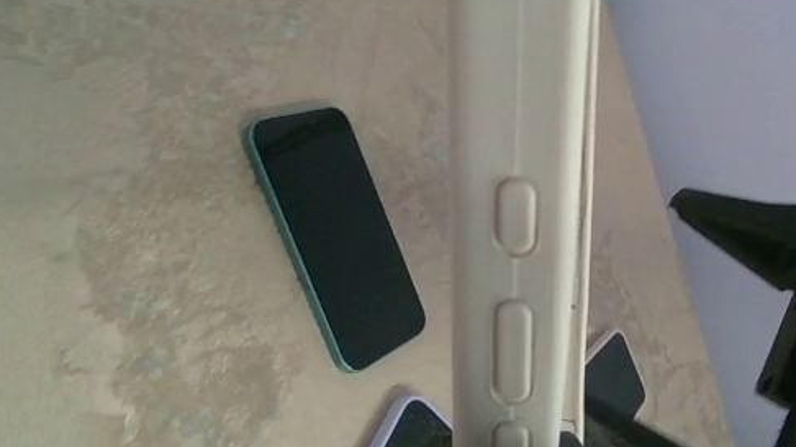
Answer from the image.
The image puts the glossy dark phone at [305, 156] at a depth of 36 centimeters.
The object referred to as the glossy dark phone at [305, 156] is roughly 15 centimeters long.
